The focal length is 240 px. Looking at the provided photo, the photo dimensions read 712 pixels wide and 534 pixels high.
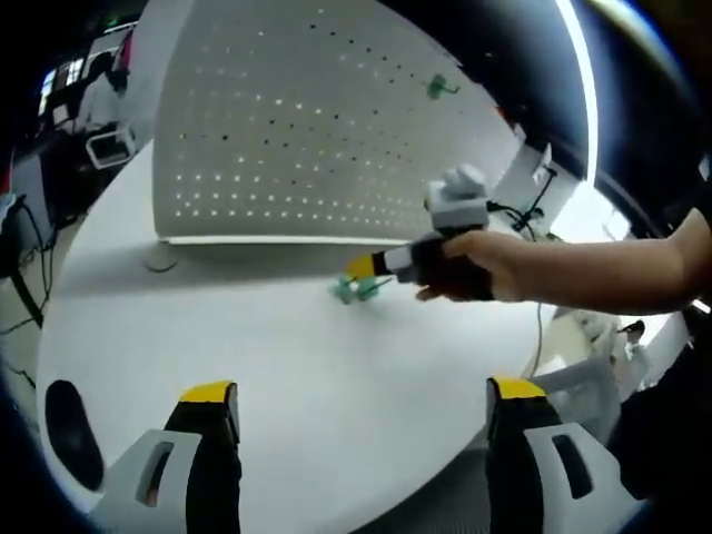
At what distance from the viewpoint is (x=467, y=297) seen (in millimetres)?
259

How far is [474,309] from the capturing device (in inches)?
17.62

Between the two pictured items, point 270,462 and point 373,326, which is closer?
point 270,462

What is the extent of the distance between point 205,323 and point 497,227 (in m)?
1.59

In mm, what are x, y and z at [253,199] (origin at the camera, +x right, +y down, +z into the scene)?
(-144, -98, 285)

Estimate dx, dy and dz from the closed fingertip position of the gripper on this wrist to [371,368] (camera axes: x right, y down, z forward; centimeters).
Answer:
(1.5, 6.0, 13.3)

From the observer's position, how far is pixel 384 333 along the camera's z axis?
0.31 m

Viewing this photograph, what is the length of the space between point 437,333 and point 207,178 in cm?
39.2

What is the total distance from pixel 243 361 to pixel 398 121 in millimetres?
365

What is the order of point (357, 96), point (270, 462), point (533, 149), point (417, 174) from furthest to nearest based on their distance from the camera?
point (533, 149), point (417, 174), point (357, 96), point (270, 462)

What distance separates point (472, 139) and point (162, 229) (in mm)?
552

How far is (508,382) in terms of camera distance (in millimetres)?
89

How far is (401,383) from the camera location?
0.844 ft

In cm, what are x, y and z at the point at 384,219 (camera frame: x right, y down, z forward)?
(4.6, -10.0, 44.0)

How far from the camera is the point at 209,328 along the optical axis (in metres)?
0.21

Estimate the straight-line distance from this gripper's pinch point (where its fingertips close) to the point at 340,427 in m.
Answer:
0.12

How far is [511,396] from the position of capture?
0.251 feet

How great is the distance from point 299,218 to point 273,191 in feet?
0.22

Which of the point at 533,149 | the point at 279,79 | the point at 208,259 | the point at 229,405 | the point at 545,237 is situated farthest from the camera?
the point at 533,149

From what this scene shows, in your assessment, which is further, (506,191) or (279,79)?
(506,191)

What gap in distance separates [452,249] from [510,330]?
361 millimetres

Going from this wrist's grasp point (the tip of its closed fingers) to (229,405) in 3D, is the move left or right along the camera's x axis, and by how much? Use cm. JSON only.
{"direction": "left", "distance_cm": 5.4}

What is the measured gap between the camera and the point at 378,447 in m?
0.19

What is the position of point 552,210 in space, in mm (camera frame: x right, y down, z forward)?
(4038, -1300, 3624)

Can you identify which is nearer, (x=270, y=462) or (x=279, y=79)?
(x=270, y=462)

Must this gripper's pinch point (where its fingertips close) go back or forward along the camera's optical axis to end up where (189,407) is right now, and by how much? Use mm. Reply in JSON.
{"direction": "back", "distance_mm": 58}

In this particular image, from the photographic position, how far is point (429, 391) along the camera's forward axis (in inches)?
10.29
